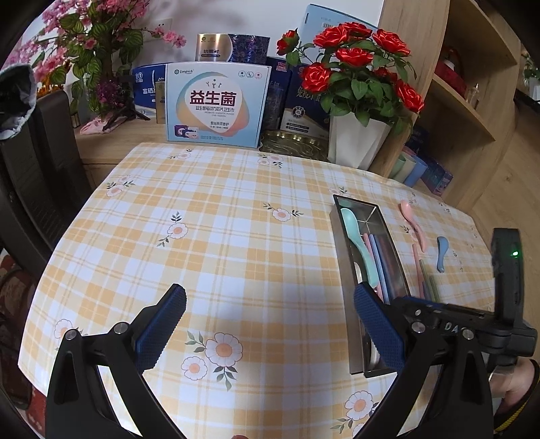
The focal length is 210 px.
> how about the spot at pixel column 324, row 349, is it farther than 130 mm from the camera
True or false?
True.
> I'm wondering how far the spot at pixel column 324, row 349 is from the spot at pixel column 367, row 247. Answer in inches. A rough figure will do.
I'd say 8 in.
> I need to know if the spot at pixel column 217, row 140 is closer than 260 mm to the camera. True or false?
False.
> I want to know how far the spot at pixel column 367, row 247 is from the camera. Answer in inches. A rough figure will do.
Estimated at 13 in.
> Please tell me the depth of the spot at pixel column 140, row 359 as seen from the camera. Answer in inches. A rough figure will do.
2 in.
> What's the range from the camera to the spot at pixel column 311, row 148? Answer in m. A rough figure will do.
The camera is 0.63 m from the spot at pixel column 311, row 148.
